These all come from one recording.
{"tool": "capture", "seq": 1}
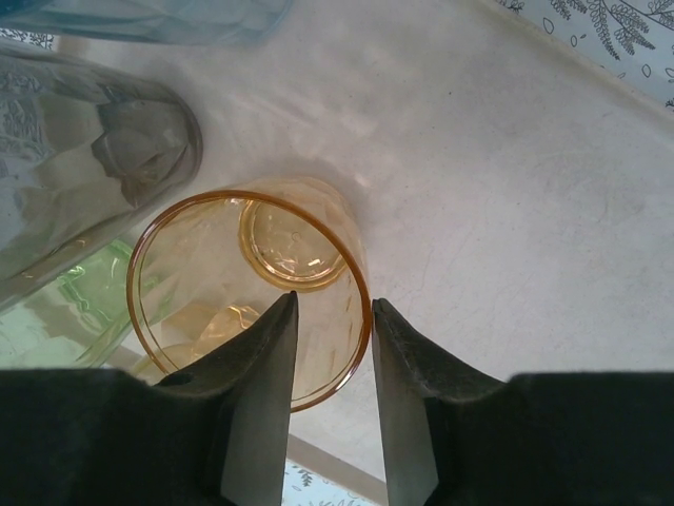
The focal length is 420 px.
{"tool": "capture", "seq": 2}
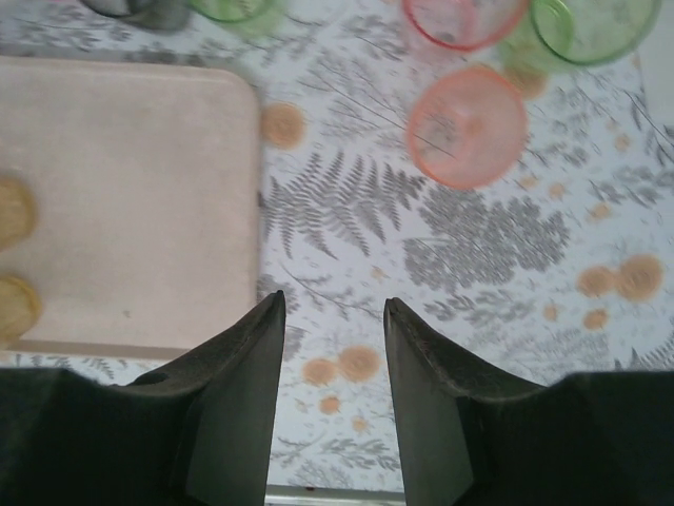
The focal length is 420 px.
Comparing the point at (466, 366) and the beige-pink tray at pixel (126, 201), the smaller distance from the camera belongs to the point at (466, 366).
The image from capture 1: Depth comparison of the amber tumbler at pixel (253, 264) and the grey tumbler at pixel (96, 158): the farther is the amber tumbler.
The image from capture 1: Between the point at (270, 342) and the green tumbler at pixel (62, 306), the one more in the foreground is the point at (270, 342).
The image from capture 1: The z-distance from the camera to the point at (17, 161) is 3.7 inches.
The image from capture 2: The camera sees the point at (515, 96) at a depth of 14.2 inches.
